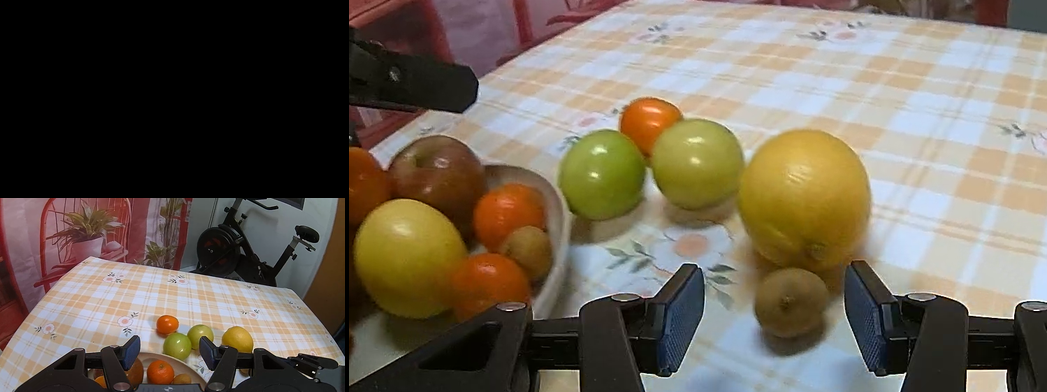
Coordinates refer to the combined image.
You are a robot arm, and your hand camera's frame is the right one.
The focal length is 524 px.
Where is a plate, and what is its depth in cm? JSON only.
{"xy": [557, 223], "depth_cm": 23.8}
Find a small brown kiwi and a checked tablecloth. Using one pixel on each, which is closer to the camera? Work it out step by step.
Small brown kiwi: pixel (791, 312), depth: about 17.8 cm
Checked tablecloth: pixel (1043, 223), depth: about 21.8 cm
Comparison: 17.8 < 21.8
Closer: small brown kiwi
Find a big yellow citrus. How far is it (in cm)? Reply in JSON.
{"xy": [805, 198], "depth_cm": 19.3}
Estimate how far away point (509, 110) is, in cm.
41.7
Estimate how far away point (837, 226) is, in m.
0.192
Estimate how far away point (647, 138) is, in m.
0.300
